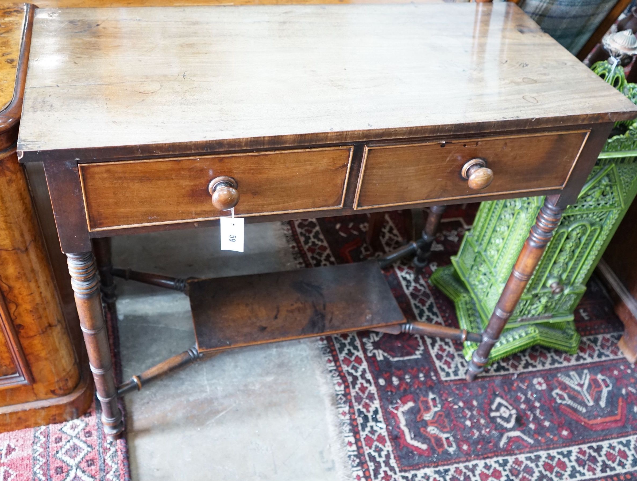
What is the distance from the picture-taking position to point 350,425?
1.62 m

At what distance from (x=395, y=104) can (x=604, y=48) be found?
71cm

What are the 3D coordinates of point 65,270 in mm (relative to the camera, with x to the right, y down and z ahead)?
(-645, 77, 1500)

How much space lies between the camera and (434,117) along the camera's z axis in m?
1.09

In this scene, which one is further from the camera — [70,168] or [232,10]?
[232,10]

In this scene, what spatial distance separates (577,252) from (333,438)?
0.87 m

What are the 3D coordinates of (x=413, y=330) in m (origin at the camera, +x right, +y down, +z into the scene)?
(0.27, 0.26, 1.70)

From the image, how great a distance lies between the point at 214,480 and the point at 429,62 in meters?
1.12

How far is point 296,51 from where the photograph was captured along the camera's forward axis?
1.24 metres

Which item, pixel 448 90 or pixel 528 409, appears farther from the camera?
pixel 528 409

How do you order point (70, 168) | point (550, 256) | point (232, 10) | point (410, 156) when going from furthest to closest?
1. point (550, 256)
2. point (232, 10)
3. point (410, 156)
4. point (70, 168)

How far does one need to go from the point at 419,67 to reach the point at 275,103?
35 centimetres

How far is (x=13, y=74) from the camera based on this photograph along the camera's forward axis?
114 centimetres

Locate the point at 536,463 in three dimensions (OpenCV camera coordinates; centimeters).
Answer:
(59, 60, 159)

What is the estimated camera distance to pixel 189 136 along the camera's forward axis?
972 mm

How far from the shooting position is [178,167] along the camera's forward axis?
1.01 metres

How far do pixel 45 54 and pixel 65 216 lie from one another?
1.14ft

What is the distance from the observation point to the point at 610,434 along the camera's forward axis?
5.53 feet

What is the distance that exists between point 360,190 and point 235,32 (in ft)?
1.49

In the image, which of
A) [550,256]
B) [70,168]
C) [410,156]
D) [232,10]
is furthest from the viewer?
[550,256]

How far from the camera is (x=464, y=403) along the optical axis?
172 cm

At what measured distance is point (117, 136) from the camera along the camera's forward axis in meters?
0.95

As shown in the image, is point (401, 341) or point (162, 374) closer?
point (162, 374)
